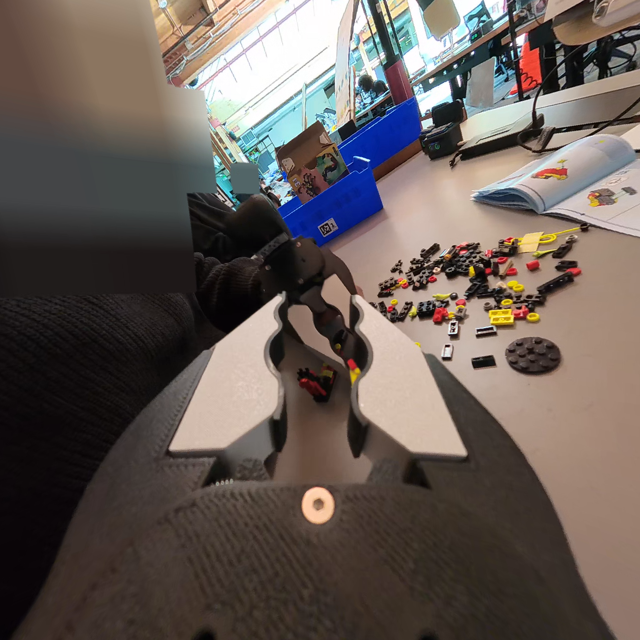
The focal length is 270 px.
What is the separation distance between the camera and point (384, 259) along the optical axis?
0.432 m

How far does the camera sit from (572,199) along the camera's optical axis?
0.953 feet

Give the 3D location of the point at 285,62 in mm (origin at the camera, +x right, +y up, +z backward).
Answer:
(-628, 4633, -4837)

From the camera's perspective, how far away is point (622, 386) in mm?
157

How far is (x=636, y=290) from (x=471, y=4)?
18.441 ft

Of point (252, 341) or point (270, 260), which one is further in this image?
point (270, 260)

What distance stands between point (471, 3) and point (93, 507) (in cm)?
584.2

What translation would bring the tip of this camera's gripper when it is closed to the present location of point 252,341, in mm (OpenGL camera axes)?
(-24, -22, 56)

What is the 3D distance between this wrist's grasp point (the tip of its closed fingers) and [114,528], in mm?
122

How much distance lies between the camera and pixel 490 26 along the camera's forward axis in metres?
1.789

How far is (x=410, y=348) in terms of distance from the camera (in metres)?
0.095

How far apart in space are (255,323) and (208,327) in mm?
311

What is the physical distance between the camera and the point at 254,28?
14.465 ft

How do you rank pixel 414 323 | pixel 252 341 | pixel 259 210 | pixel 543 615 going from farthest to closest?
pixel 414 323, pixel 259 210, pixel 252 341, pixel 543 615

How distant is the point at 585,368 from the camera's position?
0.570 feet

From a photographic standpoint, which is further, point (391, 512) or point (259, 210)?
point (259, 210)

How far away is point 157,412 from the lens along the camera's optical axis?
72 millimetres

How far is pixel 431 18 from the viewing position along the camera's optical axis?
6.772 feet

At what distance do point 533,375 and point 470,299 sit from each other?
101 mm

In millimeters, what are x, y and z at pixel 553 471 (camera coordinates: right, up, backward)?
(128, -83, -147)

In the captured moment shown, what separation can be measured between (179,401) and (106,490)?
23 mm

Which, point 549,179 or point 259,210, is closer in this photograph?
point 259,210

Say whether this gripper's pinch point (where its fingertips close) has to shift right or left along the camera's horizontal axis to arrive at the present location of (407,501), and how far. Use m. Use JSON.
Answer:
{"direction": "right", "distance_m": 0.016}

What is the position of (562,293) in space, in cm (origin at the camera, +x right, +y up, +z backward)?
(20.0, 2.2, -22.2)

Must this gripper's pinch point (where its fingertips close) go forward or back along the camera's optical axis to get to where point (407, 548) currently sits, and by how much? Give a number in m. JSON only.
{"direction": "back", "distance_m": 0.108}

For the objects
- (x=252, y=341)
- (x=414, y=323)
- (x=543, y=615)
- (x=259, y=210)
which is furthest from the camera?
(x=414, y=323)

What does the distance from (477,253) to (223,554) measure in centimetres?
35.2
